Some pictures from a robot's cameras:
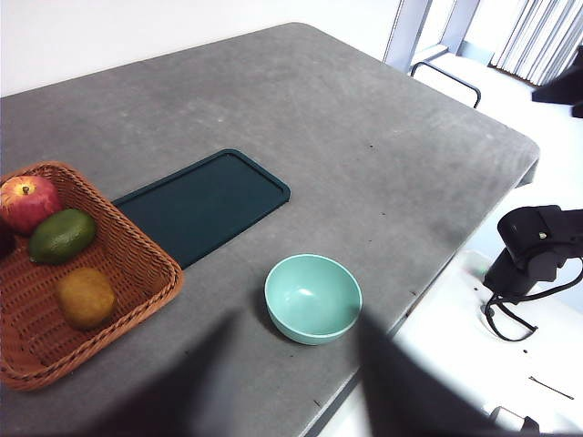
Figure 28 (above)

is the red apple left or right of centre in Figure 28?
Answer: left
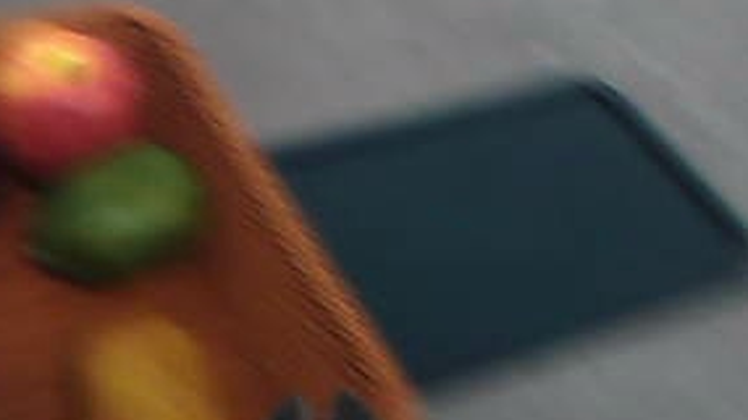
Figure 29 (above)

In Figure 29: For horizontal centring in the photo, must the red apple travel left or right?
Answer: right
